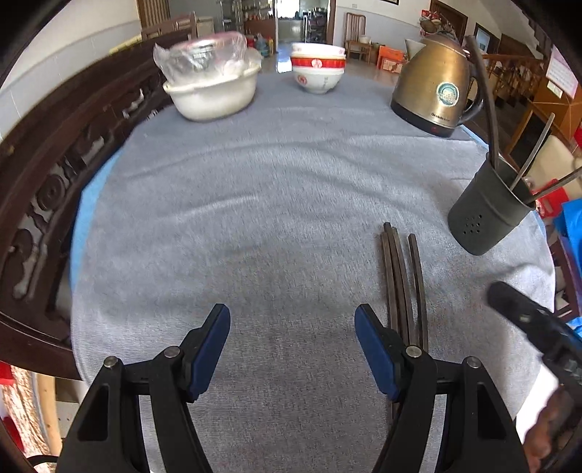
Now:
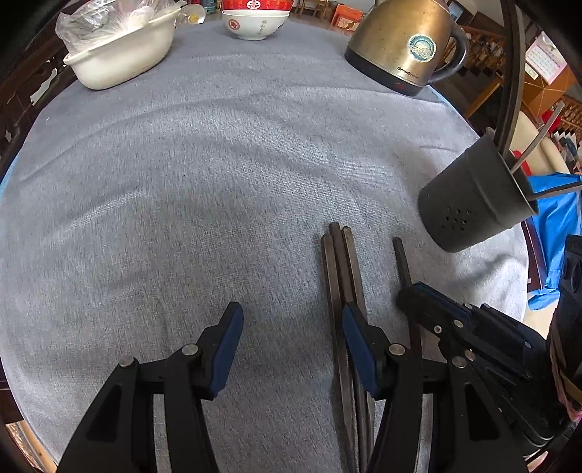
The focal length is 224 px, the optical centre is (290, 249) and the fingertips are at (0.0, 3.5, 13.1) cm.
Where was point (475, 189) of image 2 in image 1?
[481, 199]
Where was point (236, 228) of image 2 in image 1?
[323, 224]
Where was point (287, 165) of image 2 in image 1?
[354, 189]
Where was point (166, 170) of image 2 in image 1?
[272, 185]
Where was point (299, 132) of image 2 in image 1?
[362, 168]
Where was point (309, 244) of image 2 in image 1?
[370, 238]
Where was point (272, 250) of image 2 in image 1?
[346, 239]
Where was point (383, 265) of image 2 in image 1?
[423, 262]
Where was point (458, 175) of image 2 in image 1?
[471, 192]
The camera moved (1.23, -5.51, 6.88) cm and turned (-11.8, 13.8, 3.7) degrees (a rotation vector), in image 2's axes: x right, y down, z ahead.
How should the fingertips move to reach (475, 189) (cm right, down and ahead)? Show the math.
In image 1: (481, 199)
Lens distortion: too large to triangulate
Estimated depth ~ 11.7 cm
Right of the camera ~ 13.5 cm
Down from the camera ~ -4.5 cm
Offset = (right, down, depth) - fingertips = (13.5, -4.5, 11.7) - (0.0, 3.5, 13.1) = (13.5, -8.0, -1.4) cm
Between the fingers? no
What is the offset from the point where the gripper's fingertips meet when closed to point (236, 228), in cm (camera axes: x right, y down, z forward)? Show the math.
In image 1: (323, 224)
Lens distortion: small
Corrected for the turn = (323, 224) rotated by (11.8, -13.8, -3.7) degrees = (266, 175)
Shift in y = 175 - 228 = -53 px
Pixels from centre = 175 - 249 = -74 px
Depth = (focal length * move down - pixels from centre * move ahead) / shift = (224 * (-5.51) - (-74) * 6.88) / (-53) = (-1234.24 - (-509.12)) / (-53) = -725.12 / (-53) = 13.7 cm
Right of the camera = (x - centre x) * depth / focal length = (236 - 290) * 13.7 / 224 = -3.3 cm
Down from the camera = (y - centre y) * depth / focal length = (228 - 249) * 13.7 / 224 = -1.3 cm
Offset = (right, down, depth) - fingertips = (-3.3, -1.3, 13.7) - (0.0, 3.5, 13.1) = (-3.3, -4.8, 0.6) cm
Between the fingers? no
